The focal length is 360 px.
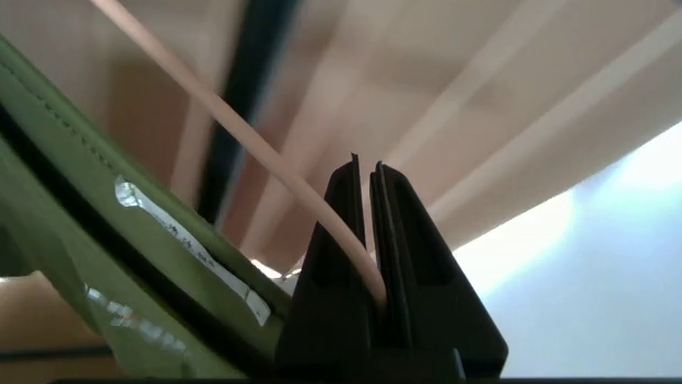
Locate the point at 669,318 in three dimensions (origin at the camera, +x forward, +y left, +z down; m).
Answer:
(0.576, -0.539, 0.208)

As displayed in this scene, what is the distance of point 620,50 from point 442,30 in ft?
0.857

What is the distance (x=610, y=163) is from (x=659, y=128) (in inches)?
3.48

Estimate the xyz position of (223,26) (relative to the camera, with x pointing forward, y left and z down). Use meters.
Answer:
(0.365, 0.121, -0.171)

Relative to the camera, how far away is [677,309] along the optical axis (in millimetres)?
567

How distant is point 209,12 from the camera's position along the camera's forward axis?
34.9 centimetres

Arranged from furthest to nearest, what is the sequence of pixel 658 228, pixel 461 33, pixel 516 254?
pixel 516 254, pixel 658 228, pixel 461 33

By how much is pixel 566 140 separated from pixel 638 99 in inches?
4.39

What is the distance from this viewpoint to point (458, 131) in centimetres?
60.8

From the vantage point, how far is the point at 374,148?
61.9 cm

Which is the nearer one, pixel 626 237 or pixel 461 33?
pixel 461 33

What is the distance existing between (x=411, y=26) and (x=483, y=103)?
0.219m

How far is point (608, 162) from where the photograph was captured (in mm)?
628

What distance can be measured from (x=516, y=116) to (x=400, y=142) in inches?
7.53

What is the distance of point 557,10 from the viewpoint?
41.6cm

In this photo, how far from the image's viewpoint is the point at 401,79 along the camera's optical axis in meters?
0.479

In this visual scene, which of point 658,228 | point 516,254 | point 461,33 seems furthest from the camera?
point 516,254

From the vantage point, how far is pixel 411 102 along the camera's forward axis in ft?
1.733

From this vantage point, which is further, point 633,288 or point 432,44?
point 633,288

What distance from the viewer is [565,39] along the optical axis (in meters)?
0.454

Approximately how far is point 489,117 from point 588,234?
0.317 m

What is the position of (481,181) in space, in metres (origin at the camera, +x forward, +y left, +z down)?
(0.734, -0.292, -0.022)

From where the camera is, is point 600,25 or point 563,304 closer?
point 600,25
